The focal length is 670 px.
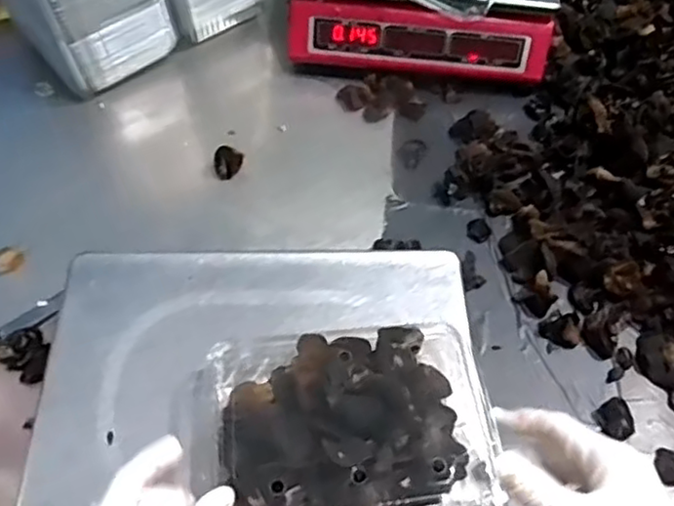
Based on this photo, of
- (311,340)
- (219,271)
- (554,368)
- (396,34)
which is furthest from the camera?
(396,34)

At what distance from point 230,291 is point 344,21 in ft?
1.213

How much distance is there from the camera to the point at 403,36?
2.391ft

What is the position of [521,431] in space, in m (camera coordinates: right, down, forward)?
(0.111, 0.107, 0.403)

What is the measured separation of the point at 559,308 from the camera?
624 millimetres

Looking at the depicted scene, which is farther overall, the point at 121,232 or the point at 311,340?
the point at 121,232

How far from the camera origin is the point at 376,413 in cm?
41.5

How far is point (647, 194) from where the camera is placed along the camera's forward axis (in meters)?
0.638

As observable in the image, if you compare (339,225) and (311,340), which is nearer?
(311,340)

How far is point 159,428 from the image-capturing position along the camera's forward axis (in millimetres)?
450

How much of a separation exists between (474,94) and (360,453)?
1.623 ft

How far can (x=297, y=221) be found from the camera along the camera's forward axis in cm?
66.4

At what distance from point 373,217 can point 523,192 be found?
16.2cm

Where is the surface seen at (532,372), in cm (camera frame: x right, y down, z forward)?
(17.3, 10.5, 58.9)

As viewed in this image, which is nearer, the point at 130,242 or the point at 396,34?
the point at 130,242

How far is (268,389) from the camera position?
43.5 cm

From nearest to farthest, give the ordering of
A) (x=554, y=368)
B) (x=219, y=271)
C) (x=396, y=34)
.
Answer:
(x=219, y=271) → (x=554, y=368) → (x=396, y=34)

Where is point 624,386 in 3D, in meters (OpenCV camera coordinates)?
(0.253, 0.117, 0.581)

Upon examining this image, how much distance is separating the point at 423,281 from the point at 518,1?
1.178ft

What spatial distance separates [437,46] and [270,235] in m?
0.289

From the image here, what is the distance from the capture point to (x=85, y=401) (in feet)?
1.482

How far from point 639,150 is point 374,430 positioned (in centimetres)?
42.1

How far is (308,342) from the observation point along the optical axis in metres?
0.424
